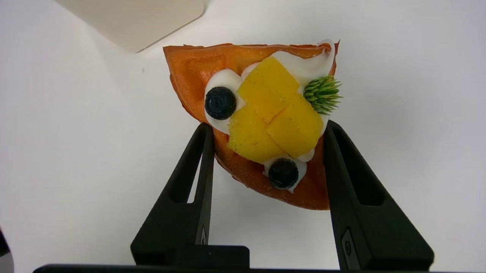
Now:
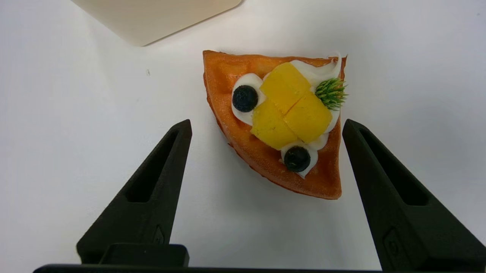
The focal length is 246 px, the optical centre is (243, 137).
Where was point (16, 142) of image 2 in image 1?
[49, 135]
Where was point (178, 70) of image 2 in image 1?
[164, 67]
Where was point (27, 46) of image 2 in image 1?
[47, 63]
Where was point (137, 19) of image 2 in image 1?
[130, 33]
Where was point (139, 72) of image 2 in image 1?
[135, 72]
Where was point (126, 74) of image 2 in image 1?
[125, 75]
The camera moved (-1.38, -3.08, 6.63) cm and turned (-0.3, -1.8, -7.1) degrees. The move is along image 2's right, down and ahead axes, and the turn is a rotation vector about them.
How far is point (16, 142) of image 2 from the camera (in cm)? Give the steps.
In image 1: (49, 135)
Lens distortion: small
With the camera's turn undone = (49, 135) rotated by (0.3, 1.8, 7.1) degrees = (63, 111)
Parallax in x = 63 - 16 = 47 px
Pixels from centre = 63 - 243 = -180 px
Depth = (focal length * move right - pixels from centre * move ahead) / parallax = (246 * (-1.38) - (-180) * 6.63) / 47 = (-339.48 - (-1193.4)) / 47 = 853.92 / 47 = 18.2 cm
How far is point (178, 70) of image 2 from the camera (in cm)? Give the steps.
In image 1: (164, 67)
Lens distortion: small
With the camera's turn undone = (164, 67) rotated by (0.3, 1.8, 7.1) degrees = (182, 58)
Parallax in y = 58 - 70 = -12 px
Pixels from centre = 58 - 137 = -79 px
Depth = (focal length * move down - pixels from centre * move ahead) / parallax = (246 * (-3.08) - (-79) * 6.63) / (-12) = (-757.68 - (-523.77)) / (-12) = -233.91 / (-12) = 19.5 cm
